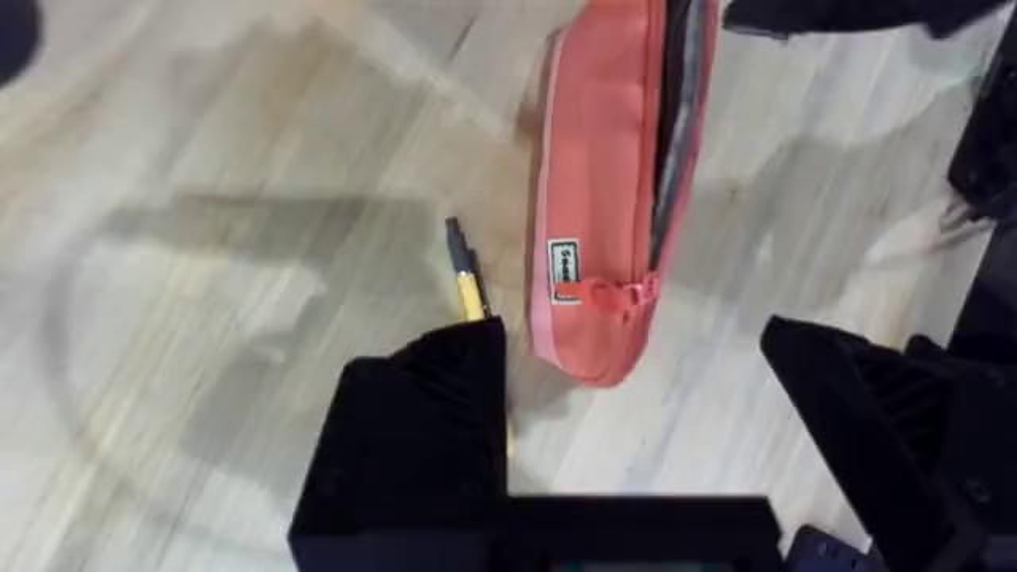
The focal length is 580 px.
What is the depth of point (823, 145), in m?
0.430
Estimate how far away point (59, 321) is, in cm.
28.6
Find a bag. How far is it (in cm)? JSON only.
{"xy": [633, 48], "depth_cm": 28.9}
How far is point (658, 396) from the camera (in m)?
0.389
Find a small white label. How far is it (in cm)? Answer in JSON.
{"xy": [563, 247], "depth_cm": 31.2}
